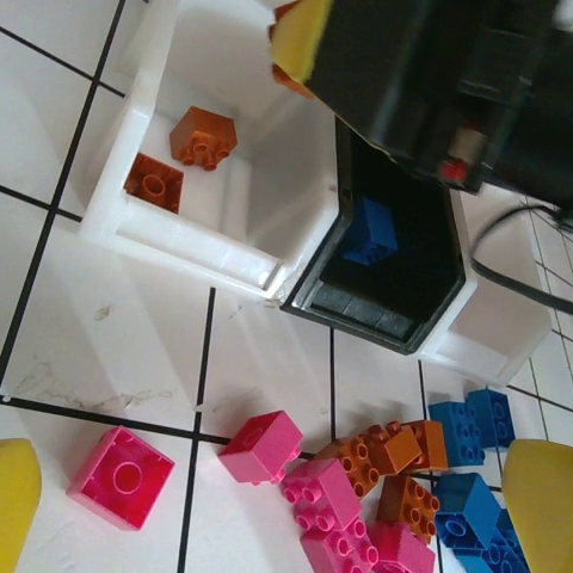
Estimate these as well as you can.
Question: If the camera were pointing due south, would the pink brick located at (258,453) be west or east of the magenta brick located at (404,554)?
(A) west
(B) east
Answer: (B)

Question: Is there more horizontal room between the blue brick located at (454,414) and the left edge of the photo than between it and the right edge?
(A) no
(B) yes
Answer: (B)

Question: For someone standing across from the camera and looking straight back at it, is the magenta brick located at (404,554) to the right or left of the pink brick located at (258,453)?
(A) right
(B) left
Answer: (B)

Question: Does reaching the blue brick located at (454,414) with the camera take a longer move than reaching the pink brick located at (258,453)?
(A) yes
(B) no
Answer: (A)

Question: Shifting the gripper to the camera's left: is that moving closer to the blue brick located at (454,414)?
(A) yes
(B) no
Answer: (B)

